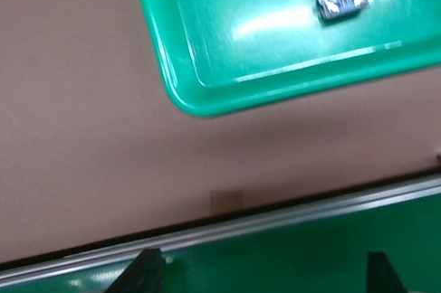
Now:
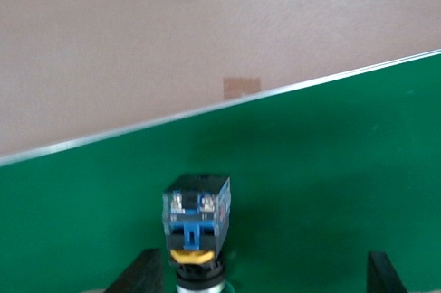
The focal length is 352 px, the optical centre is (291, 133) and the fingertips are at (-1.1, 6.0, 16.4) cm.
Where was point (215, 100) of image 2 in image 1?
[202, 209]
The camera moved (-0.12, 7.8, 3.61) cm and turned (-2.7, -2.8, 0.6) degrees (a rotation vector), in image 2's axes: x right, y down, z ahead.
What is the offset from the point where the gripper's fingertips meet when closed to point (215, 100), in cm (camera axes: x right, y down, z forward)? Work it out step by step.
Same point in image 1: (202, 209)
Lens distortion: small
Corrected for the turn = (202, 209) rotated by (2.7, 2.8, -0.6) degrees = (222, 192)
Disparity in y = 192 - 100 = 92 px
Pixels from centre = 192 - 133 = 59 px
Depth = (focal length * move down - pixels from centre * move ahead) / disparity = (352 * 7.8 - 59 * 3.61) / 92 = (2745.6 - 212.99) / 92 = 2532.61 / 92 = 27.5 cm
Right of the camera = (x - centre x) * depth / focal length = (215 - 291) * 27.5 / 352 = -5.9 cm
Down from the camera = (y - centre y) * depth / focal length = (100 - 133) * 27.5 / 352 = -2.6 cm
From the fingertips = (right, down, depth) - fingertips = (-5.9, -2.6, 27.5) - (-1.1, 6.0, 16.4) = (-4.8, -8.6, 11.1) cm
Between the fingers? no
